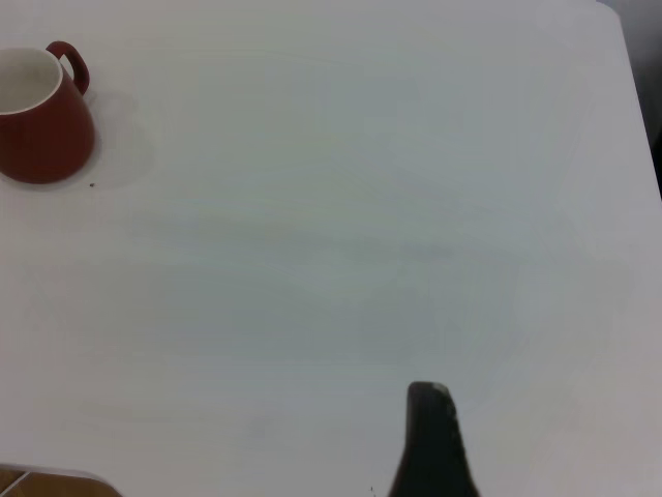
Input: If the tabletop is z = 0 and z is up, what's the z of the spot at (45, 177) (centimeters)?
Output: 1.6
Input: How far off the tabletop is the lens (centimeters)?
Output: 46.6
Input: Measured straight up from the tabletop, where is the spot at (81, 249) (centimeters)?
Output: 0.0
